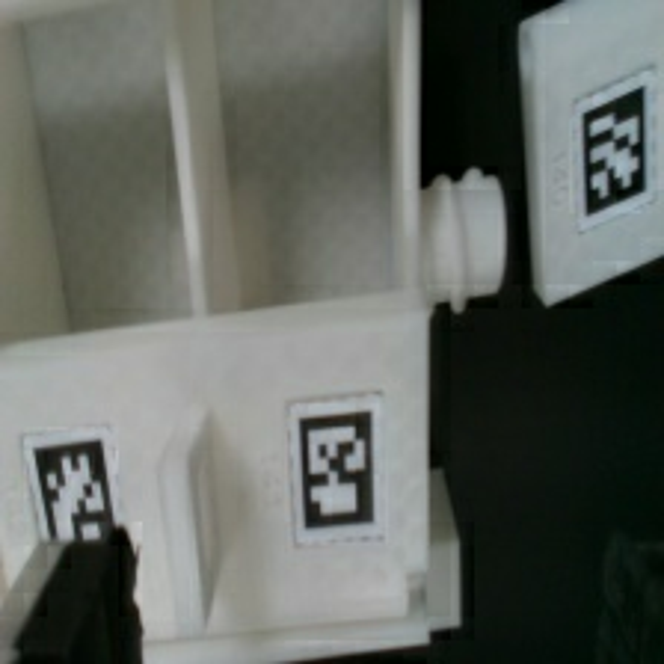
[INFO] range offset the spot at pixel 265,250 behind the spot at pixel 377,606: 0.034 metres
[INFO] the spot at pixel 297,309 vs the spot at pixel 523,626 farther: the spot at pixel 523,626
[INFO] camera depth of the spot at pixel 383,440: 0.128 metres
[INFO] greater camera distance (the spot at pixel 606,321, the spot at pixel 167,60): the spot at pixel 606,321
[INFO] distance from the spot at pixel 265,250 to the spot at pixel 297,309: 0.052 metres
